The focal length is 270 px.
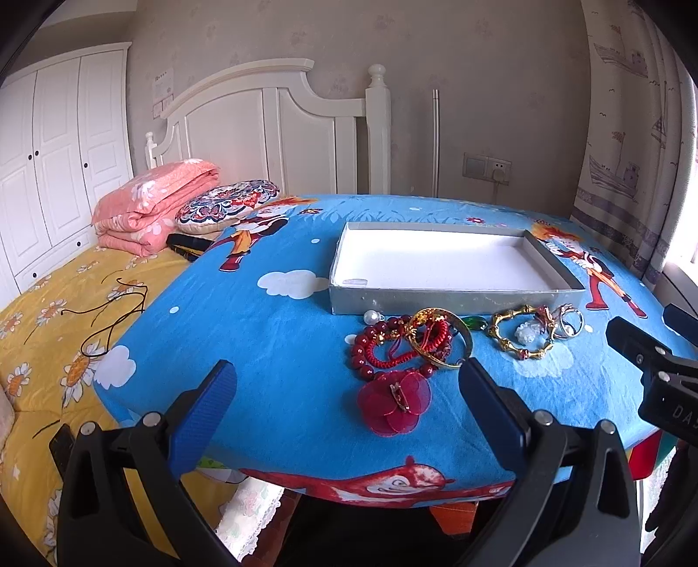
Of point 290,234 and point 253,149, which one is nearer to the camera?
point 290,234

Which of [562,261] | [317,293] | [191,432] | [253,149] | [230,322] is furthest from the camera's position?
[253,149]

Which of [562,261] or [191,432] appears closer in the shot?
[191,432]

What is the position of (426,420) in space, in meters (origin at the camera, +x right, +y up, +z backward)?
(0.053, -0.091, -0.161)

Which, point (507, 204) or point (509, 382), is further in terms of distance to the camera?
point (507, 204)

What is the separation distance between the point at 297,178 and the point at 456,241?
0.835 meters

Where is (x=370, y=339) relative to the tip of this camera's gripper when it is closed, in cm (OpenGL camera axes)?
(1.9, -0.9, -9.2)

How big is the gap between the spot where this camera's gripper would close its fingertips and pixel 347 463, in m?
0.074

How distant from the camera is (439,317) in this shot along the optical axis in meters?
0.214

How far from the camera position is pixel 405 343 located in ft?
0.720

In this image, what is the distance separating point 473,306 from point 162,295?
14.79 inches

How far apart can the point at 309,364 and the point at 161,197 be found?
1.039m

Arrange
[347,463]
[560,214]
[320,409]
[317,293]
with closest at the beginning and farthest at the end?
[347,463] → [320,409] → [317,293] → [560,214]

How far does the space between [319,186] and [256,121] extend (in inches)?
16.53

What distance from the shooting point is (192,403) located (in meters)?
0.073

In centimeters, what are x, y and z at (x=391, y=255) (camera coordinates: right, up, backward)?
(5.6, 4.1, -34.7)

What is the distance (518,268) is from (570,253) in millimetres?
180

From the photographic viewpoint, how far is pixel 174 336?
9.26 inches

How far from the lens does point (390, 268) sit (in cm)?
32.2

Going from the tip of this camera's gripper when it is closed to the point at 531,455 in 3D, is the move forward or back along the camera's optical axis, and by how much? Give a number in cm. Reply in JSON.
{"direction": "back", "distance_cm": 8.0}

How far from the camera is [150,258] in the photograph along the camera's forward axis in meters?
0.817

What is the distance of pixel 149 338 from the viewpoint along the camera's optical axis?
23.0cm

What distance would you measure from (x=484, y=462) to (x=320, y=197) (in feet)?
1.873

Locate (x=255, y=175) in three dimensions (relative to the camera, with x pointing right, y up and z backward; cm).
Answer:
(-41.1, 49.5, -107.8)

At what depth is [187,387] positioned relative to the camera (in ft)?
0.602

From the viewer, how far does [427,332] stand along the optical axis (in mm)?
212

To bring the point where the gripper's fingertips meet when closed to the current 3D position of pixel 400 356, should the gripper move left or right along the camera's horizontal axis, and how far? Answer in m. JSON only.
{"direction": "right", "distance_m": 0.041}
